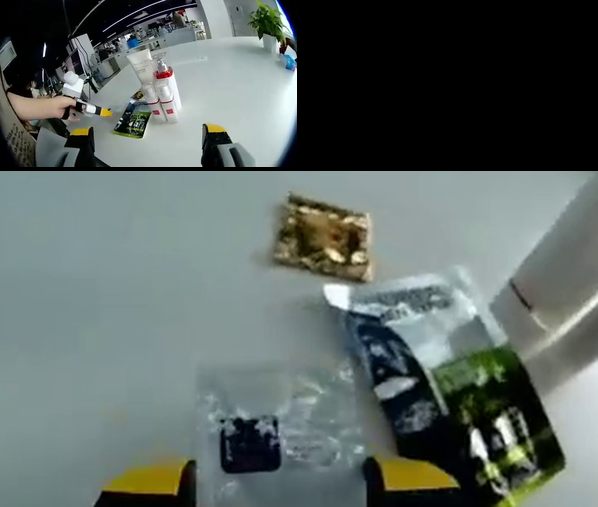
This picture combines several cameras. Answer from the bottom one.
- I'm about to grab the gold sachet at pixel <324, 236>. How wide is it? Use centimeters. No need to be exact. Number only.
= 6
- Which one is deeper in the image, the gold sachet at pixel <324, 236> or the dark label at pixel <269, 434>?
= gold sachet
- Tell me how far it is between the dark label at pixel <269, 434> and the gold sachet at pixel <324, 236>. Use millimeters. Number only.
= 142
